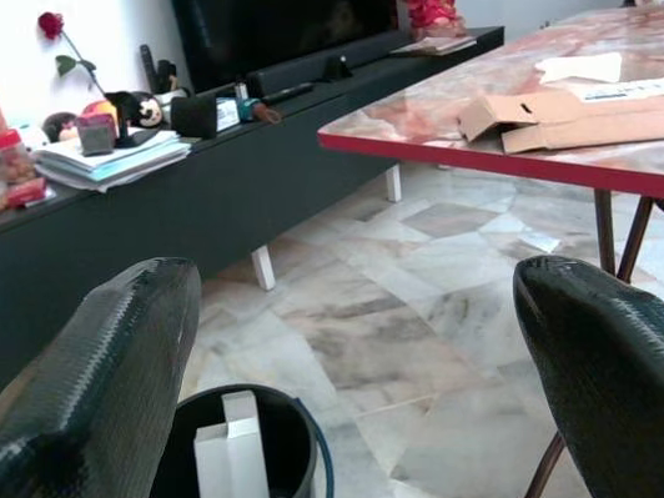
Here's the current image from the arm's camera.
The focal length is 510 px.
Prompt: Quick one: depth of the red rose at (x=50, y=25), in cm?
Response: approx. 125.1 cm

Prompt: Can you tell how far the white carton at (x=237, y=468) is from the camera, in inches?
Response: approx. 32.1 in

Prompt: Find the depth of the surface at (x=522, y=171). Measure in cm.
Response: approx. 42.7 cm

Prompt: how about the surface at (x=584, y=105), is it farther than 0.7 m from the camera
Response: no

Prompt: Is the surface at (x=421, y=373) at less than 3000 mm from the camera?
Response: yes

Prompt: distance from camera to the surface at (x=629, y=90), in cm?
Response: approx. 49.4 cm

